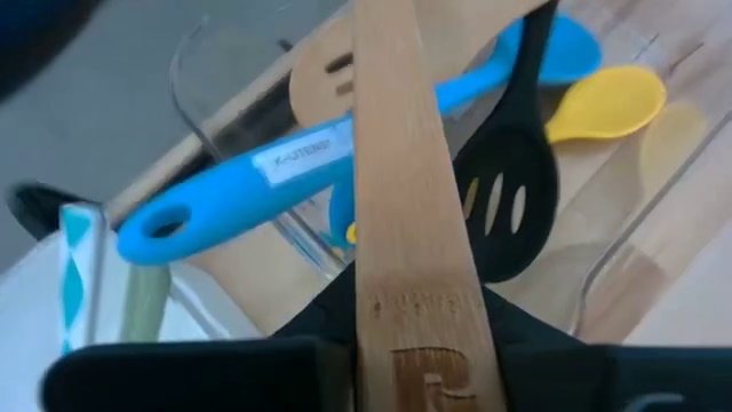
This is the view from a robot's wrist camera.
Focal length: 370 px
camera-nearest of the spot at pixel 299,353 and the black slotted spoon @ 510,196	spot at pixel 299,353
camera-nearest of the yellow spoon @ 605,103 and the spot at pixel 375,250	spot at pixel 375,250
camera-nearest of the spot at pixel 97,229 and the spot at pixel 217,135	spot at pixel 97,229
distance from the black slotted spoon @ 510,196 to the yellow spoon @ 605,103 (cm)	9.8
viewer distance to the spot at pixel 547,298 (cm)	20.7
the spot at pixel 601,283 depth (from camera) (cm)	20.6
camera-to-spot at pixel 716,174 distance (cm)	21.6
the spot at pixel 547,298 / the spot at pixel 375,250 distance (cm)	17.3
